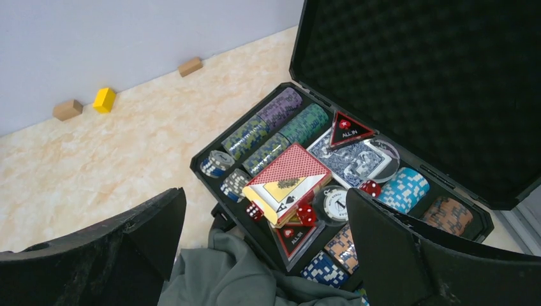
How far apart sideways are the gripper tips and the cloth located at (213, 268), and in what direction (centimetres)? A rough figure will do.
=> left 7 centimetres
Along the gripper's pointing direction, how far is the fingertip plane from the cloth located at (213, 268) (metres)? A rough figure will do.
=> 0.03 metres
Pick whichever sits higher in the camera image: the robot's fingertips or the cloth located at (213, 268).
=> the robot's fingertips
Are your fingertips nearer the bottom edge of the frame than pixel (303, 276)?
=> no
